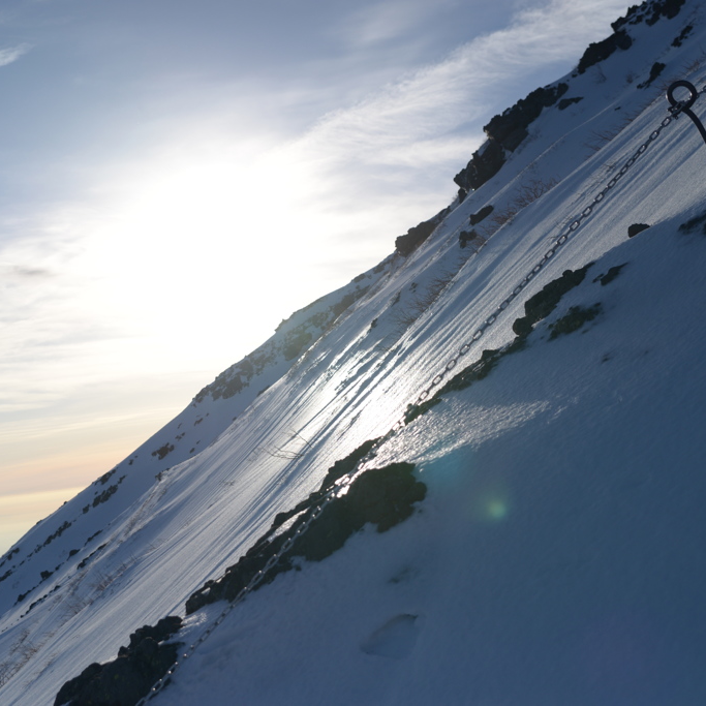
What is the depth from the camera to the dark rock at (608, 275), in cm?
551.6
